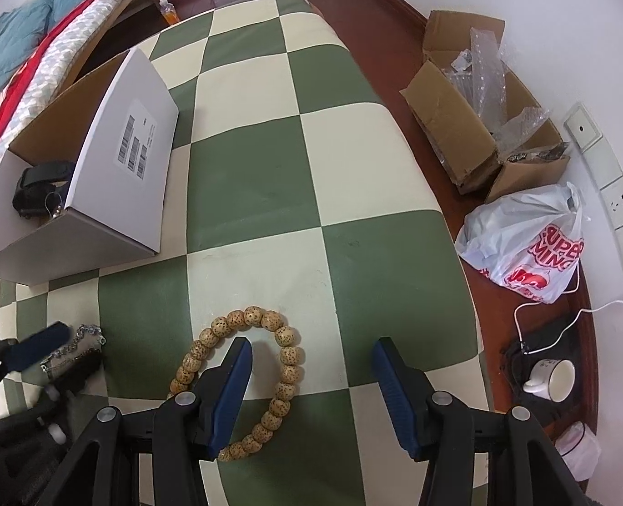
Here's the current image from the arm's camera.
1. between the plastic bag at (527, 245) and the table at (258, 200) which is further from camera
The plastic bag.
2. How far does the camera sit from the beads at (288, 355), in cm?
Approximately 12.5 centimeters.
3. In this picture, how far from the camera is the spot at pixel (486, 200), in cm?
Approximately 51.9 centimeters.
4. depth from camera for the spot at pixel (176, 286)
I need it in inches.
Approximately 5.7 inches.
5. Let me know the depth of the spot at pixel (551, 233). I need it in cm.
Approximately 37.1 centimeters.
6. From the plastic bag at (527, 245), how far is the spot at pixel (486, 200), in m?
Approximately 0.143 meters.
